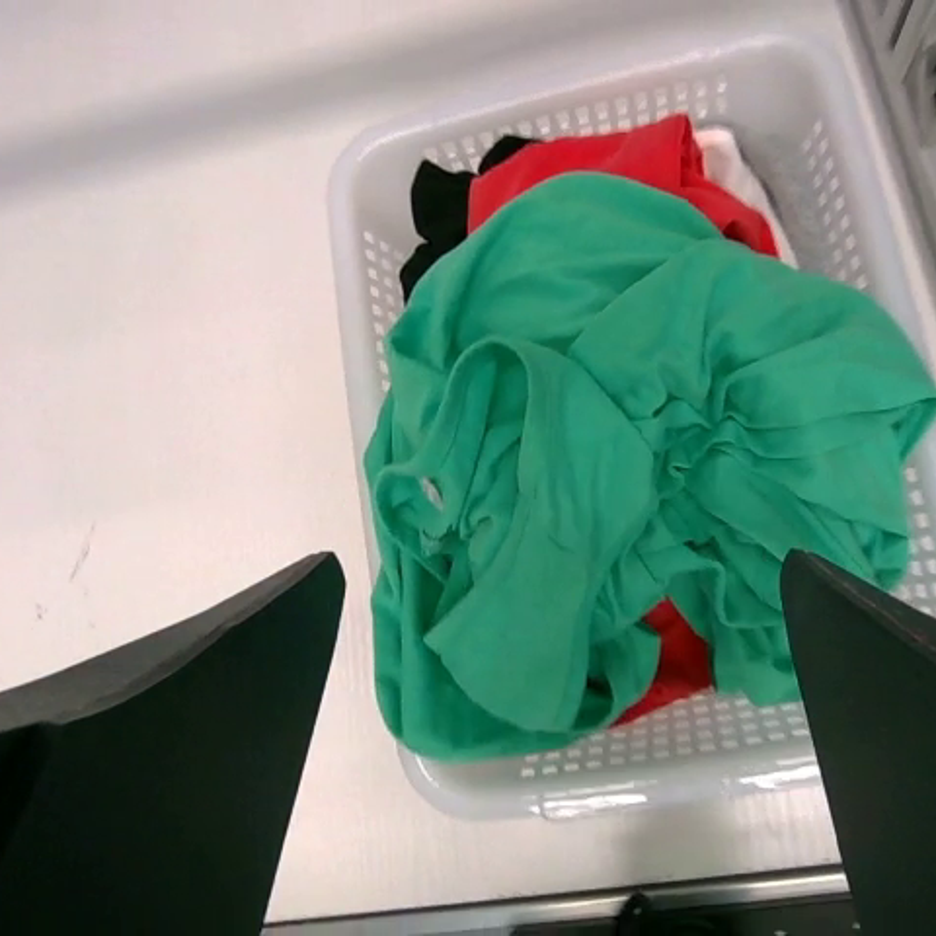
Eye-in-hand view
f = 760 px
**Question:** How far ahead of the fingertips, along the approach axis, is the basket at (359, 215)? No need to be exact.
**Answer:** 27 cm

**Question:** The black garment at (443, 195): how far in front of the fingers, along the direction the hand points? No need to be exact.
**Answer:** 29 cm

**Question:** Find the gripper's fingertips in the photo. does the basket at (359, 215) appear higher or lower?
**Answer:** Higher

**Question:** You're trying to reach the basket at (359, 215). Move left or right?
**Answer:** Left

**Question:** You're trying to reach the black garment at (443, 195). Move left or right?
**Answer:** Left

